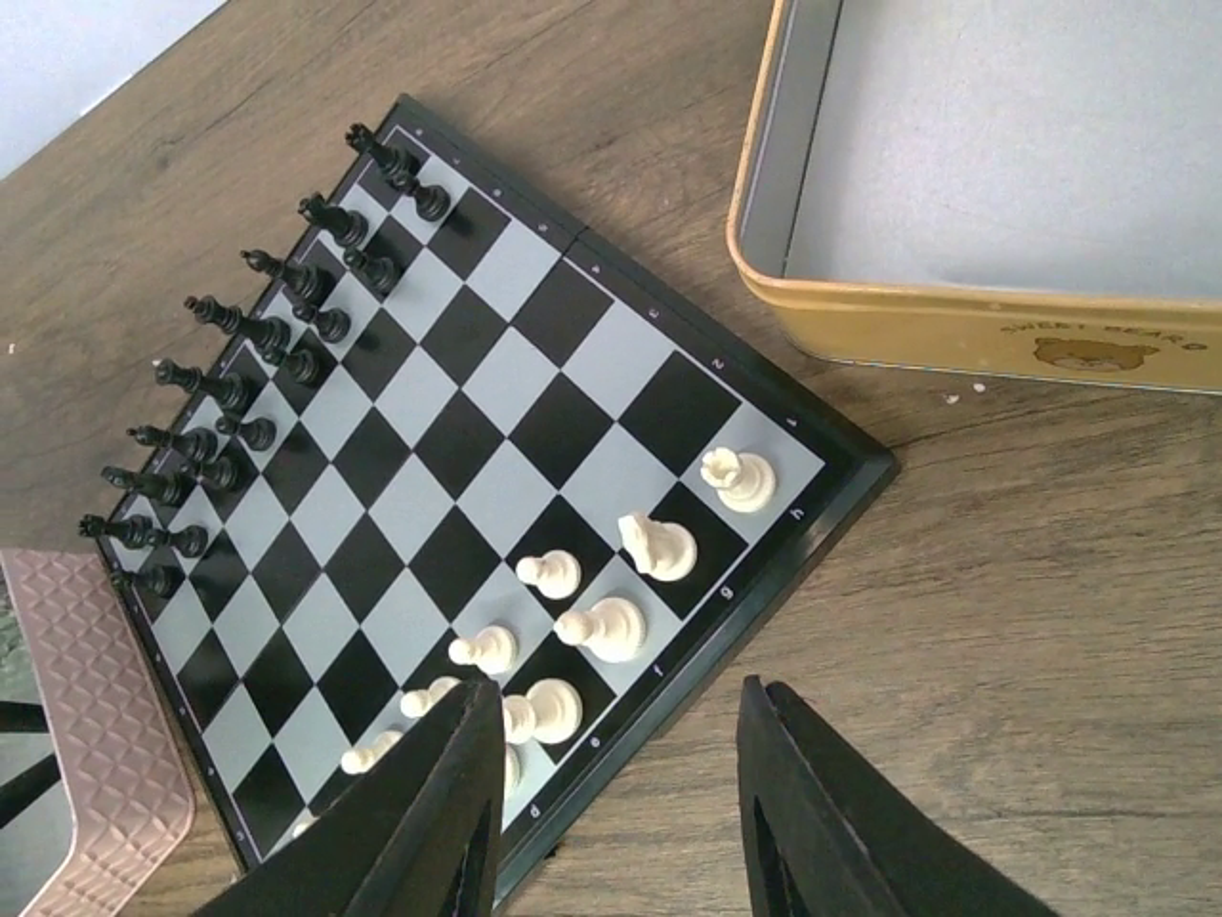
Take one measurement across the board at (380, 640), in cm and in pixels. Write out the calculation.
Actual span ≈ 27.8 cm
Endpoints: (231, 839), (653, 277)
Apparent span = sqrt((653 - 231)^2 + (839 - 277)^2) = 703 px
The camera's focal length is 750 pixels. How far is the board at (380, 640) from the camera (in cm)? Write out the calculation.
Distance = focal length * actual span / apparent span = 750 * 27.8 / 703 = 29.7 cm
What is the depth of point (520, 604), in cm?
25.6
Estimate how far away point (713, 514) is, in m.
0.231
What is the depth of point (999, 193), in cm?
22.4
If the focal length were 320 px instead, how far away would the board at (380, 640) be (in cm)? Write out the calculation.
Distance = focal length * actual span / apparent span = 320 * 27.8 / 703 = 12.7 cm
